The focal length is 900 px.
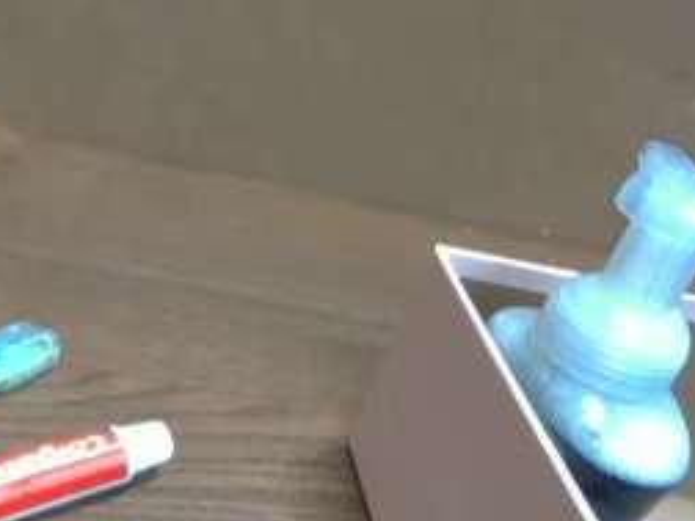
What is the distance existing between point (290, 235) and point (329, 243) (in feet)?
0.08

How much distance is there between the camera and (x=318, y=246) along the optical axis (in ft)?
1.85

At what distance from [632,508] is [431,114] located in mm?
369

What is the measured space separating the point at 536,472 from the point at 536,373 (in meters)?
0.05

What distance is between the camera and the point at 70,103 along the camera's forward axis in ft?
1.87

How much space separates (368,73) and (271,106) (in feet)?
0.21

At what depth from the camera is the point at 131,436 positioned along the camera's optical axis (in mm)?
326

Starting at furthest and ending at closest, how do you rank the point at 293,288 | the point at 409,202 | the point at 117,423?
the point at 409,202 → the point at 293,288 → the point at 117,423

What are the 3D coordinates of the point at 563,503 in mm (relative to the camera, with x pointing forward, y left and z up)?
(249, -54, -63)

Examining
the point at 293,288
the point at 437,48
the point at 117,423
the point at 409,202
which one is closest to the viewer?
the point at 117,423

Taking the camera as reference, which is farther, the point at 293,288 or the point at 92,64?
the point at 92,64

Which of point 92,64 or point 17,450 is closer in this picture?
point 17,450

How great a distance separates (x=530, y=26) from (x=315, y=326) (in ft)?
0.82

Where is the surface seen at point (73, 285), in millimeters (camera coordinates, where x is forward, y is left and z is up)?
(436, 138, -12)

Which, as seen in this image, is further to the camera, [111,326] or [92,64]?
[92,64]

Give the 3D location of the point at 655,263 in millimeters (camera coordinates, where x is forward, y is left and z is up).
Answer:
(286, -87, -1)

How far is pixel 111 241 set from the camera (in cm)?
48.4

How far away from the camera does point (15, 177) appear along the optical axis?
0.51 m

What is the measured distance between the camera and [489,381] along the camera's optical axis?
0.976ft

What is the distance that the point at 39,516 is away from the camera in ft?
0.99

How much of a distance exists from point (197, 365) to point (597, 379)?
190 millimetres

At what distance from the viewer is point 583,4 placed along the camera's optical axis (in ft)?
1.96

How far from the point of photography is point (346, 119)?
61.0cm
